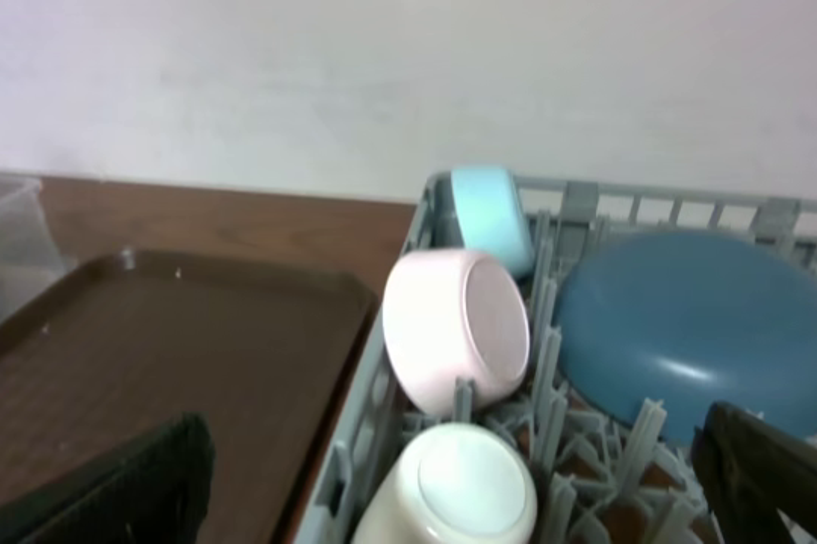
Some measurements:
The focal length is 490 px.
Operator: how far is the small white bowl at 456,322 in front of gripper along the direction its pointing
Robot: 7.1 in ahead.
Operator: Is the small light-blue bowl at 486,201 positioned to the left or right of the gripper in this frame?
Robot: Confirmed: right.
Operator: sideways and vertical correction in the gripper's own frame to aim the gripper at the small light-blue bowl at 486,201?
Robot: Move the gripper 1.2 in right and 1.6 in down.
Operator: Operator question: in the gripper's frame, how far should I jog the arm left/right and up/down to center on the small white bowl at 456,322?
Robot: Aligning the claw with the small white bowl at 456,322 in the tool frame takes 0.2 in right and 3.1 in down.
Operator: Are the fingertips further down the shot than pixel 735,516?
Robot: No.
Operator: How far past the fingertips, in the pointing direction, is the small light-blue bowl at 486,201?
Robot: Around 12.0 in to go.
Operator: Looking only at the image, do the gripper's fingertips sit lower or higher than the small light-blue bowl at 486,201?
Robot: In the image, the gripper's fingertips appear lower than the small light-blue bowl at 486,201.
